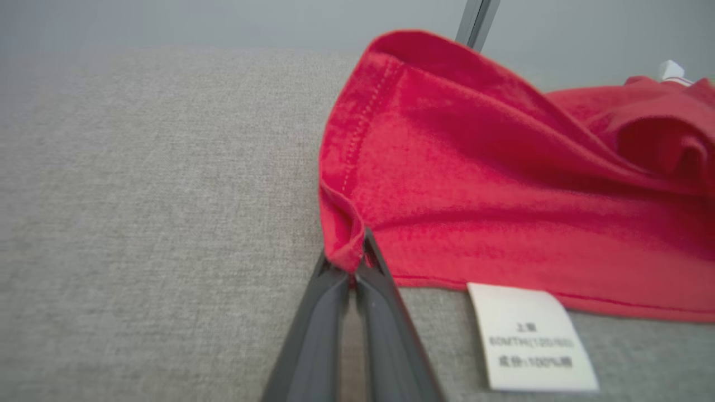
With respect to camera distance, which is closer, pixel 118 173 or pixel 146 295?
pixel 146 295

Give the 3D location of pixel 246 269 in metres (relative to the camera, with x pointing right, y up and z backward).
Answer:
(-0.038, -0.019, -0.092)

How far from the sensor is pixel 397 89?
0.374 feet

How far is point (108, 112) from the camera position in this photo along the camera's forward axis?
5.90 inches

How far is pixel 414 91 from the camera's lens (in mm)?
114

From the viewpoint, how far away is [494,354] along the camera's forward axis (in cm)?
7.6

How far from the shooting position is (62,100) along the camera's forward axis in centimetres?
15.8

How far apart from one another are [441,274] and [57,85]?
0.885 feet

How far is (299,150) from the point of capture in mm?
135

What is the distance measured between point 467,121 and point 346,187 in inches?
2.24

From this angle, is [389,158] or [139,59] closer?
[389,158]

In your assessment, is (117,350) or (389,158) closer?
(117,350)

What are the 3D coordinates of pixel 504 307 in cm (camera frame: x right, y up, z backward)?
(4.8, -3.0, -8.8)

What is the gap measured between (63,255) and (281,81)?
0.153 meters

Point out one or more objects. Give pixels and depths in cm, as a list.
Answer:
- small white care label (531,338): 8.0 cm

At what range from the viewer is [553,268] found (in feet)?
0.324

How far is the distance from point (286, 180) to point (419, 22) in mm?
525

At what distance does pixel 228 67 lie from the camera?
0.667ft
